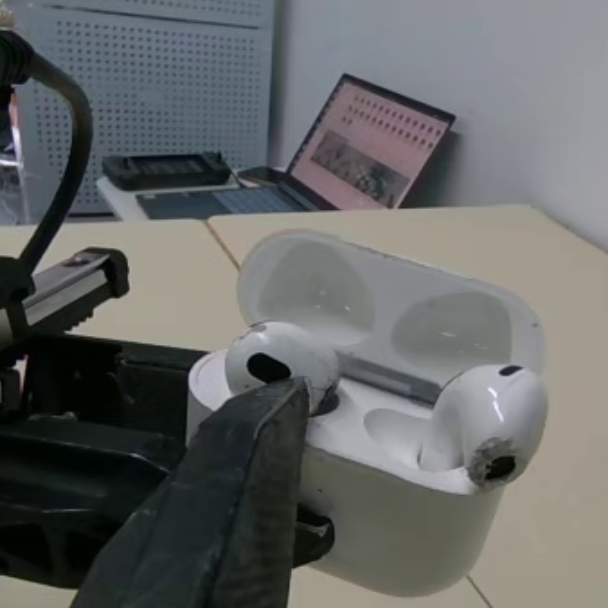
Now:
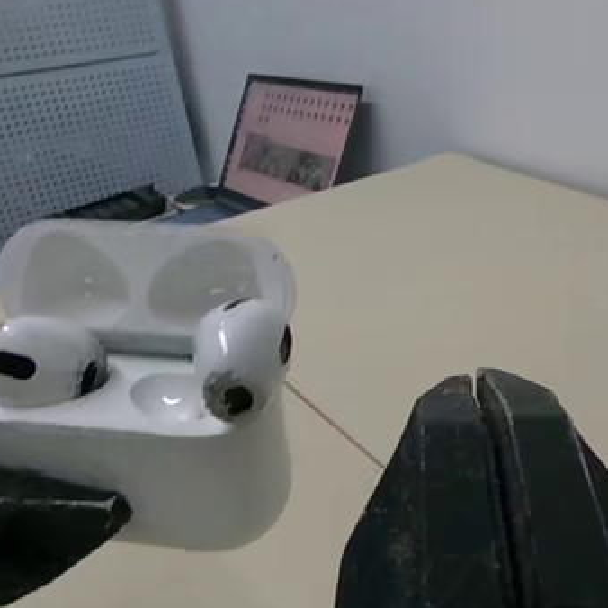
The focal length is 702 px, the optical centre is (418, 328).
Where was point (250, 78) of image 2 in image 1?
[344, 78]
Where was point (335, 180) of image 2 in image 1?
[405, 200]
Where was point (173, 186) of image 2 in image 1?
[237, 159]
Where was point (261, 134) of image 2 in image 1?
[341, 134]
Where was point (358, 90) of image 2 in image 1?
[451, 119]
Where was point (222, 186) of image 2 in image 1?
[288, 173]
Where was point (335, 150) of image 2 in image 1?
[411, 170]
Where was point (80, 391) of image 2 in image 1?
moved
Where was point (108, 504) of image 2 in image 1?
moved
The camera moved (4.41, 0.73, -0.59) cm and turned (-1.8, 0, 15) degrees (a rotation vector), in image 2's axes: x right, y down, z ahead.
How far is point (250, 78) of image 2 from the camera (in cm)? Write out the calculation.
In image 1: (344, 78)
Lens distortion: small
With the camera's turn undone = (344, 78) rotated by (1.8, 0, -15) degrees = (277, 81)
Parallax in x = 277 - 250 = 27 px
Pixels from centre = 277 - 418 = -141 px
Depth = (focal length * move right - pixels from centre * move ahead) / parallax = (702 * 4.41 - (-141) * (-0.59)) / 27 = (3095.82 - 83.19) / 27 = 3012.63 / 27 = 111.6 cm
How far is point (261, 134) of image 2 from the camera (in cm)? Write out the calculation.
In image 1: (341, 134)
Lens distortion: small
With the camera's turn undone = (341, 134) rotated by (1.8, 0, -15) degrees = (289, 137)
Parallax in x = 289 - 261 = 28 px
Pixels from centre = 289 - 418 = -129 px
Depth = (focal length * move right - pixels from centre * move ahead) / parallax = (702 * 4.41 - (-129) * (-0.59)) / 28 = (3095.82 - 76.11) / 28 = 3019.71 / 28 = 107.8 cm
